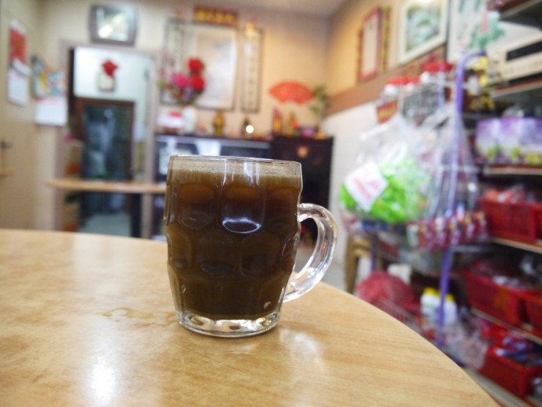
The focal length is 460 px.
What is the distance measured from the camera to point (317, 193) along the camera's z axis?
5.69 meters

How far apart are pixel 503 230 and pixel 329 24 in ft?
15.4

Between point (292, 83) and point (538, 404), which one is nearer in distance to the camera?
point (538, 404)

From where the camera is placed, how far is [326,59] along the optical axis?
6.05m

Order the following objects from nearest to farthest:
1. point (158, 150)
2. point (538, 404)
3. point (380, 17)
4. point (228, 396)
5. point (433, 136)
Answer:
point (228, 396) → point (538, 404) → point (433, 136) → point (380, 17) → point (158, 150)

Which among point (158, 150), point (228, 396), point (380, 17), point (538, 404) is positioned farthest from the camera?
point (158, 150)

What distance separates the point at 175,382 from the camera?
13.6 inches

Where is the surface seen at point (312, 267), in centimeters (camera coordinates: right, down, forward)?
(5, 8, 57)

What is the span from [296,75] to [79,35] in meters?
2.70

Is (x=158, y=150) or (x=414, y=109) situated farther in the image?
(x=158, y=150)

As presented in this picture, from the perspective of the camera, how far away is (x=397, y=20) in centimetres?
405

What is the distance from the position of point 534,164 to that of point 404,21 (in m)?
2.45

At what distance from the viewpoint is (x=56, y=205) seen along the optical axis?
18.7ft

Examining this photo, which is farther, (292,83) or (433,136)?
(292,83)

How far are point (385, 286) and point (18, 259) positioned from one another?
2.01m

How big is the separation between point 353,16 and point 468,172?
3.56 m

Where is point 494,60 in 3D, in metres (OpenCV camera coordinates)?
(0.99, -0.64, 2.05)

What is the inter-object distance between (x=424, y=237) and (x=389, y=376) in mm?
1704

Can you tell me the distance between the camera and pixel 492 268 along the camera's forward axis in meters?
2.14

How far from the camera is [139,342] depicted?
1.40ft

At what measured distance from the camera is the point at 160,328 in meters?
0.47

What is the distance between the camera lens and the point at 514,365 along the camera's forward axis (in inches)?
75.2

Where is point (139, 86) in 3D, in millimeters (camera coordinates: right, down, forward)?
(-2533, -2260, 8888)
